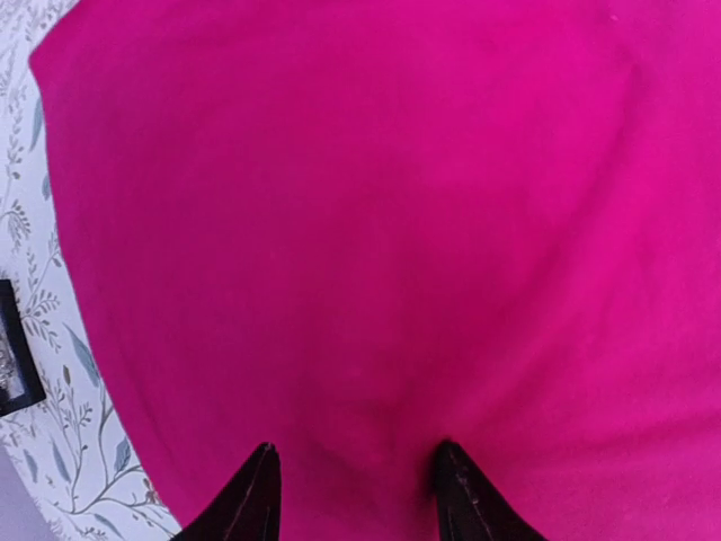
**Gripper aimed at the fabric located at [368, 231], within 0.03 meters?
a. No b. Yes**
a.

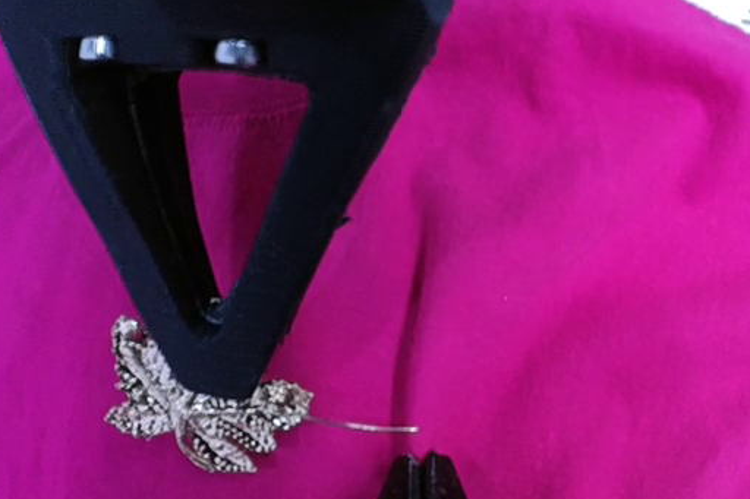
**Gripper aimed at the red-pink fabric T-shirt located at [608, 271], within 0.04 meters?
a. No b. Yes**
a.

